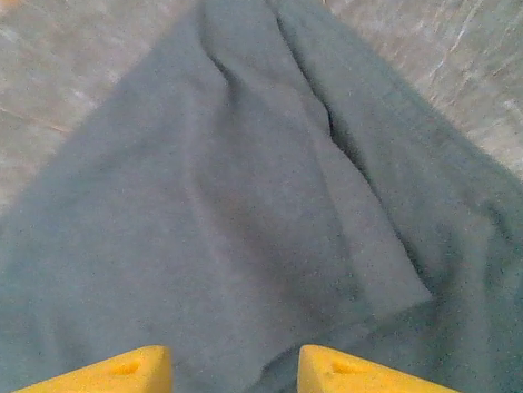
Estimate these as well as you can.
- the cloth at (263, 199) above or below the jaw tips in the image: above
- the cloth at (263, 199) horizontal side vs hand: right
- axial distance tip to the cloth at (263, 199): 9.5 cm
